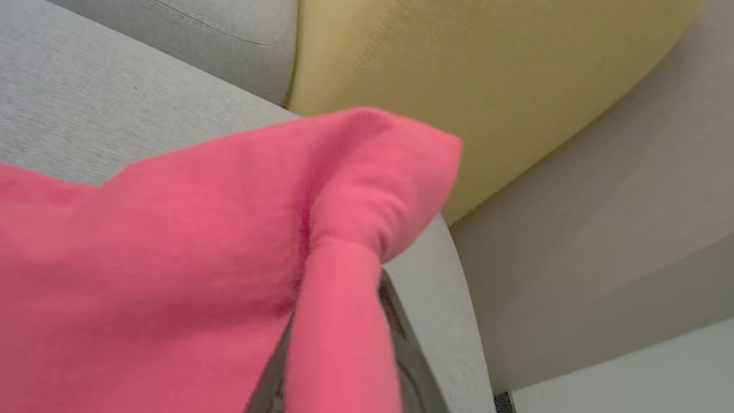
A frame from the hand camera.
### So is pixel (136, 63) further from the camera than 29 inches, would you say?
nope

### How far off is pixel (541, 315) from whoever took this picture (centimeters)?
Around 50.8 centimeters.

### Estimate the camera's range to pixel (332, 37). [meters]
I'd estimate 0.474 meters.

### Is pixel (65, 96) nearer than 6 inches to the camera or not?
nope

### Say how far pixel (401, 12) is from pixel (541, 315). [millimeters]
Looks like 381 millimeters.

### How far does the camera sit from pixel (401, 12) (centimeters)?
I'd estimate 40.4 centimeters.

